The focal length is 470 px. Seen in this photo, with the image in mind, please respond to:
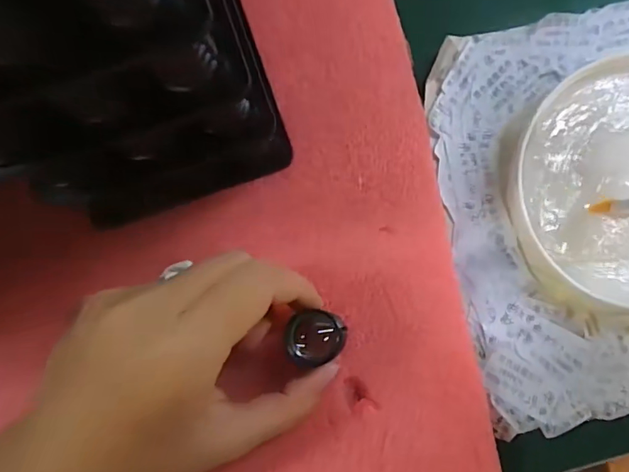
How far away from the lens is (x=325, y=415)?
212mm

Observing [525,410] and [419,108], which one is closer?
[525,410]

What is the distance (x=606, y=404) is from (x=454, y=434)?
0.248 feet

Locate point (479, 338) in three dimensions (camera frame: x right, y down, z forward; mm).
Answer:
(80, 49, 213)

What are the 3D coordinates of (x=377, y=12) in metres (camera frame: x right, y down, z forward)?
(0.032, -0.107, 0.241)

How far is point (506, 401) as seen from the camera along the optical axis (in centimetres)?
20.3

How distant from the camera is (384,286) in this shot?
21.8cm

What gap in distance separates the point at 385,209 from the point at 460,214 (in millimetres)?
38

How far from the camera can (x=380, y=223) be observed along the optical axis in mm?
224

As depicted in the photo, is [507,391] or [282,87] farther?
[282,87]

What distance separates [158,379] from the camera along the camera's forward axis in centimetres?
17.1

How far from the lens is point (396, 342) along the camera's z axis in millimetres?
212

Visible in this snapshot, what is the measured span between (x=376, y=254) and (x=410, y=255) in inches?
0.64

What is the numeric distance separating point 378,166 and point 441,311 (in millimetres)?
76

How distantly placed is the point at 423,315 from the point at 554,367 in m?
0.069

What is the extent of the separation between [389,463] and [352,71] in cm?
19.0

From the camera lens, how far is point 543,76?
23.3 cm

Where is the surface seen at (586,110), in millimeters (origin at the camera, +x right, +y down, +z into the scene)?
(128, -60, 211)

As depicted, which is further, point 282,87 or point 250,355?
point 282,87

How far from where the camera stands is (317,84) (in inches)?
9.56

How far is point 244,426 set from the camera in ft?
0.599
